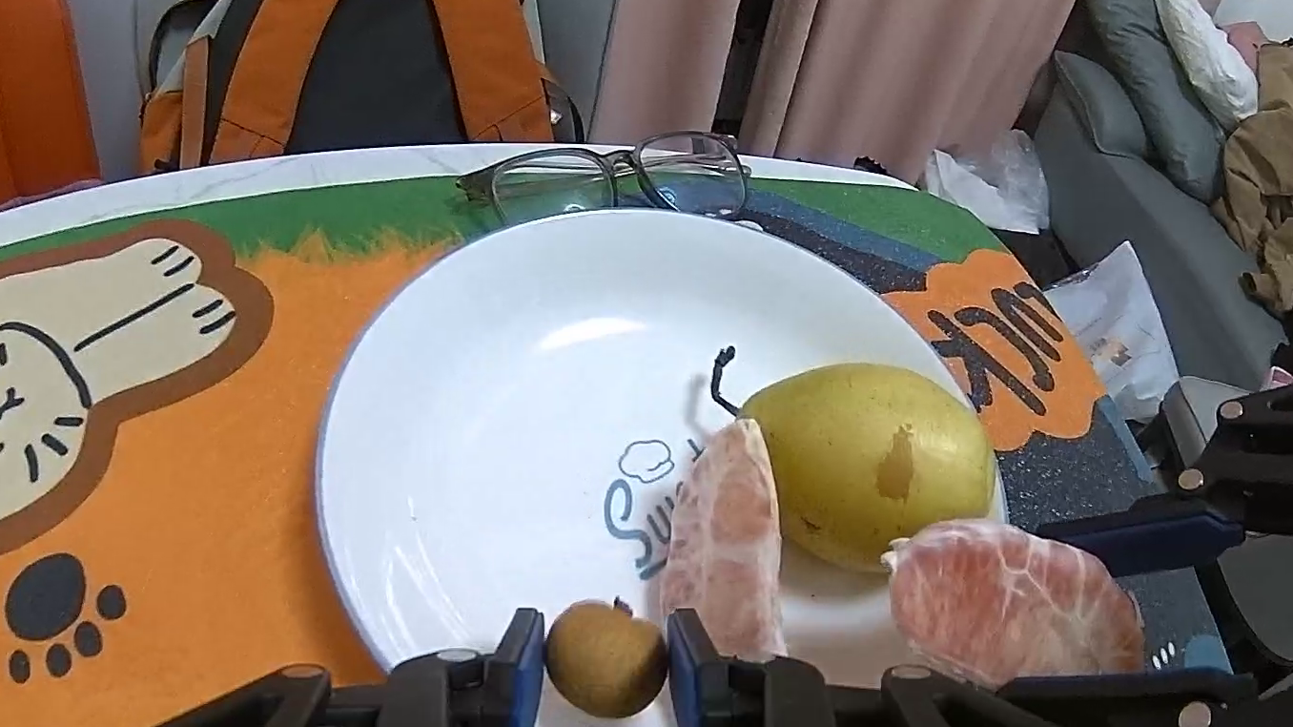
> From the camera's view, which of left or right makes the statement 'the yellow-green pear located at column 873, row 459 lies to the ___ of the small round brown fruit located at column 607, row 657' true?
right
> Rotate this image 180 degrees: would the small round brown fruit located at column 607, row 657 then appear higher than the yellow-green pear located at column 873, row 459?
yes
